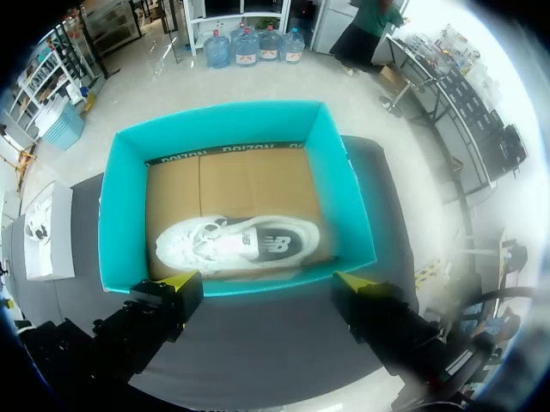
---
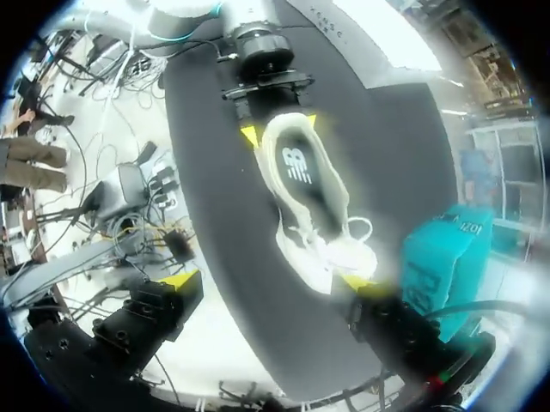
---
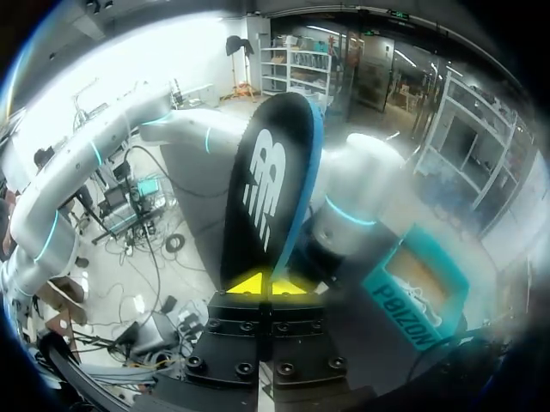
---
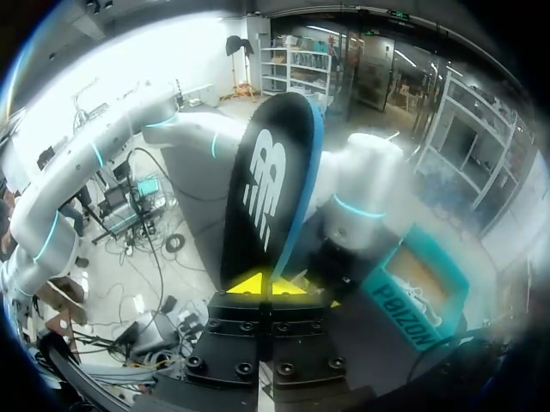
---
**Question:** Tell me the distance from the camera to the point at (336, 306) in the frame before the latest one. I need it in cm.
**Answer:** Maybe 49.7 cm.

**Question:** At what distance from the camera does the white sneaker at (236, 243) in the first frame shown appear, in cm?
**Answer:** 28.2 cm, roughly.

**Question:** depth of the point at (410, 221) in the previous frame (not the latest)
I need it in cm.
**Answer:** 162.3 cm or so.

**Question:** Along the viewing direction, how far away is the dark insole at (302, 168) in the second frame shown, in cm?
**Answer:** Somewhere near 25.4 cm.

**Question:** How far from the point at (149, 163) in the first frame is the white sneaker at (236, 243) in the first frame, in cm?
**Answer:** 29.6 cm or so.

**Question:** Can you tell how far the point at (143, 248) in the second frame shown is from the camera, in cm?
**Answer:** Its depth is about 87.5 cm.

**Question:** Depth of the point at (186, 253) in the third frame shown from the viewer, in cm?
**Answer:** It's 144.4 cm away.

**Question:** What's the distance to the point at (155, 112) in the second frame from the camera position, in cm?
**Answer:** The camera is 94.1 cm from the point at (155, 112) in the second frame.

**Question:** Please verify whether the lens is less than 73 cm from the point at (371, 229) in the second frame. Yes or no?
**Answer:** yes

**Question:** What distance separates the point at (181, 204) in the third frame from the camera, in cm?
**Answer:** About 80.2 cm.

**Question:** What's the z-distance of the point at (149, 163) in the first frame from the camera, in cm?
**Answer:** Somewhere near 35.7 cm.

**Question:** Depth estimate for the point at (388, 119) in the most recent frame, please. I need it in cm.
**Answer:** 359.6 cm from the camera.

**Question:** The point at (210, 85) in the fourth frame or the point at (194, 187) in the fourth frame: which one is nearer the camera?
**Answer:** The point at (194, 187) in the fourth frame is closer to the camera.

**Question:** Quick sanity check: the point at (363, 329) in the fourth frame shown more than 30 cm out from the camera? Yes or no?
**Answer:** yes

